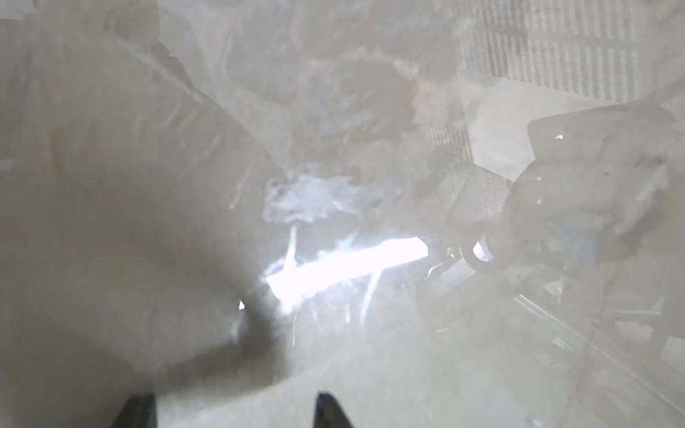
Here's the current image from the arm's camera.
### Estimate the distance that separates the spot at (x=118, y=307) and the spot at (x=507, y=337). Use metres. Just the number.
0.097

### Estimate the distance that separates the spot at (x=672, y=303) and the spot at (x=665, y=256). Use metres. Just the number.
0.016

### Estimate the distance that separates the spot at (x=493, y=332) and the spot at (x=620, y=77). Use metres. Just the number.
0.065

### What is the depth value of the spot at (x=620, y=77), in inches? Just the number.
5.1

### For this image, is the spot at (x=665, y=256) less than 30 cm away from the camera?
Yes.

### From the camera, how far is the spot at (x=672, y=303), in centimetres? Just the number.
16.5

